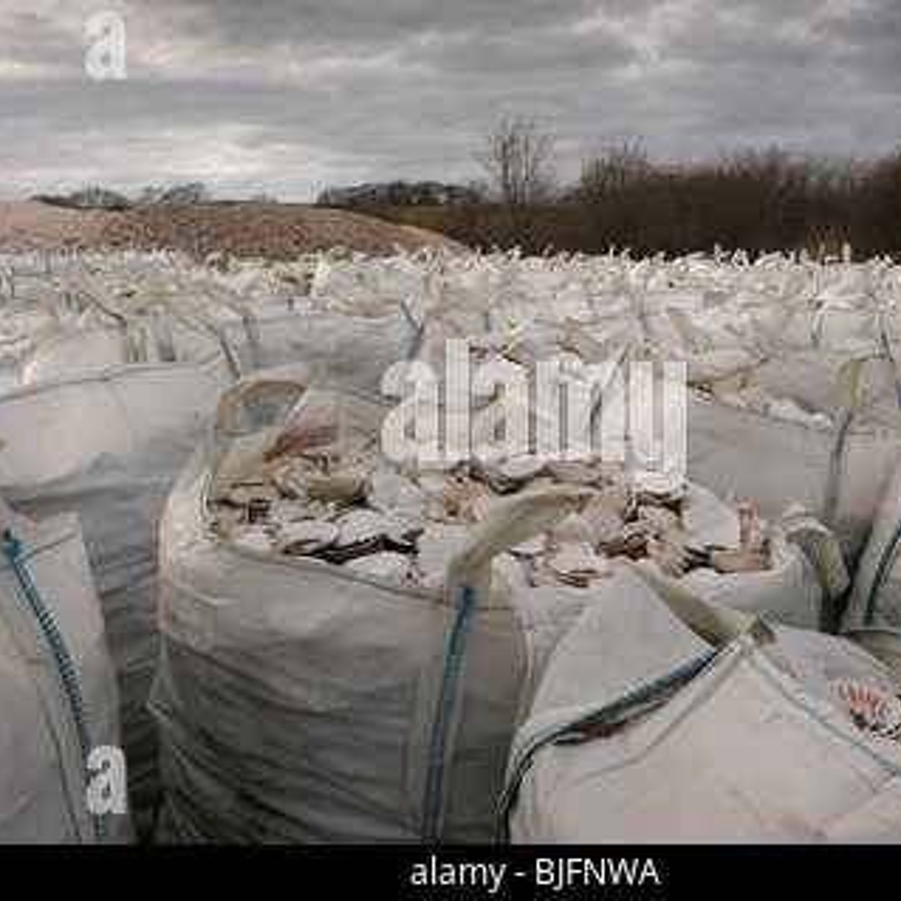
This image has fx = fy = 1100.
The camera depth at the pile of shell waste at pixel [458, 492] is 210 cm.
The maximum extent of the white bulk bag at pixel [360, 656] is roughly 100 cm.
In this image, the depth of the white bulk bag at pixel [360, 656] is roughly 158 cm.
